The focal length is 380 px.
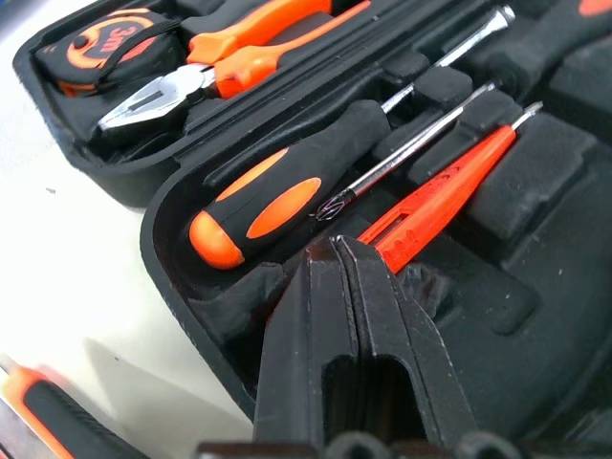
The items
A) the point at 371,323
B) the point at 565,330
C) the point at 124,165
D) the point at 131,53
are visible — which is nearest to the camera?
the point at 371,323

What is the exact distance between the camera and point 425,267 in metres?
0.116

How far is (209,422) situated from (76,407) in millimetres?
39

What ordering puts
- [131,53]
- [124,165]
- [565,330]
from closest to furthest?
[565,330] < [124,165] < [131,53]

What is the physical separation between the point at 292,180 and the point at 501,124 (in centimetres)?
7.6

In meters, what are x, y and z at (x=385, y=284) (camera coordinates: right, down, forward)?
(0.015, 0.010, 0.070)

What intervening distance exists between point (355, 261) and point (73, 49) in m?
0.177

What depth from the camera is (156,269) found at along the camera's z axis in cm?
10.5

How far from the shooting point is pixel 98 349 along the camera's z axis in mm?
122

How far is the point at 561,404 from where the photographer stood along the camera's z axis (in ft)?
0.319

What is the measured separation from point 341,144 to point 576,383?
9.8 cm

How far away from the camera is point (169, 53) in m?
0.177

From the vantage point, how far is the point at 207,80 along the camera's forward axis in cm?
15.3

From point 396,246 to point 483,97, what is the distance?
0.237ft

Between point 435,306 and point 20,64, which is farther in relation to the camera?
point 20,64

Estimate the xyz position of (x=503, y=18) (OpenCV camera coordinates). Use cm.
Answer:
(9.1, -9.9, 17.3)

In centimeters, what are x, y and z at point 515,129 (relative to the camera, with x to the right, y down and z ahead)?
(7.2, -3.5, 12.9)

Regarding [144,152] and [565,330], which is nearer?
[565,330]

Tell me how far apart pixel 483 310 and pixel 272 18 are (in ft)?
0.520

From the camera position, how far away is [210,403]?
11.3 cm

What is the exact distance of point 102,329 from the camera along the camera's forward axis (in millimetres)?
125

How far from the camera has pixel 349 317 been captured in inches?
2.45
